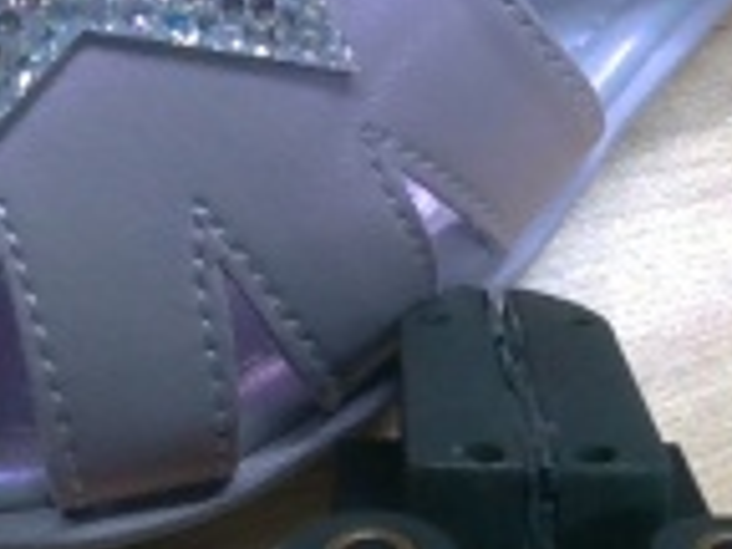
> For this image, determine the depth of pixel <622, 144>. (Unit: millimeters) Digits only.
139
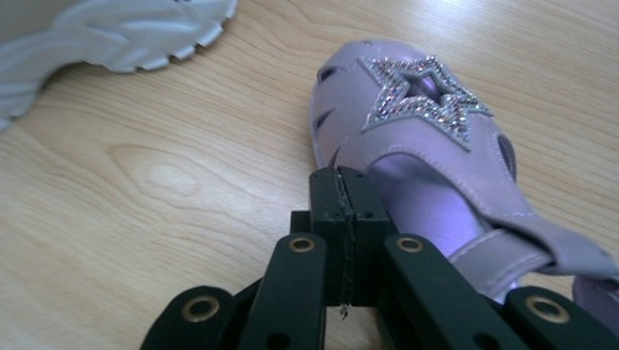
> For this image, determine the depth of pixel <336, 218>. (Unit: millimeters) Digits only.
76
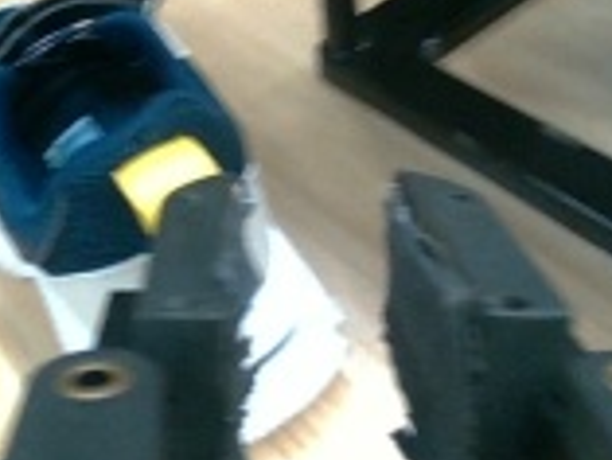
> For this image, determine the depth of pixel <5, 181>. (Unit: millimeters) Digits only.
225
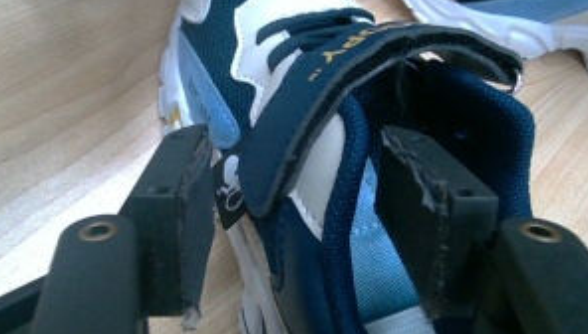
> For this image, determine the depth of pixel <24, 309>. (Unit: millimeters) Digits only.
66
